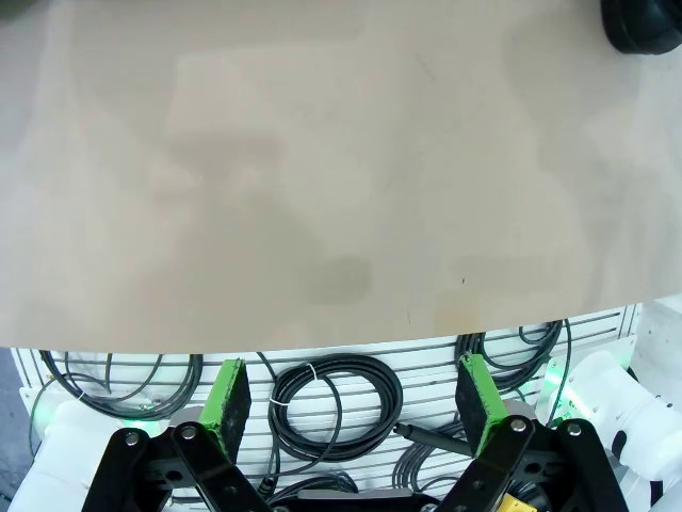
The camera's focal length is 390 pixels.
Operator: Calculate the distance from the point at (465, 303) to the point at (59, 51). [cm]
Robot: roughly 40.7cm
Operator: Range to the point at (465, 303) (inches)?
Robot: roughly 12.8in
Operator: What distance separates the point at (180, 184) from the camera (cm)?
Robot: roughly 26.3cm
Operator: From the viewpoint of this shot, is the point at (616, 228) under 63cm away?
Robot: yes
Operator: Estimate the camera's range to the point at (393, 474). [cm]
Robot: roughly 55.7cm
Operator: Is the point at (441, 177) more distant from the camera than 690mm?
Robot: no
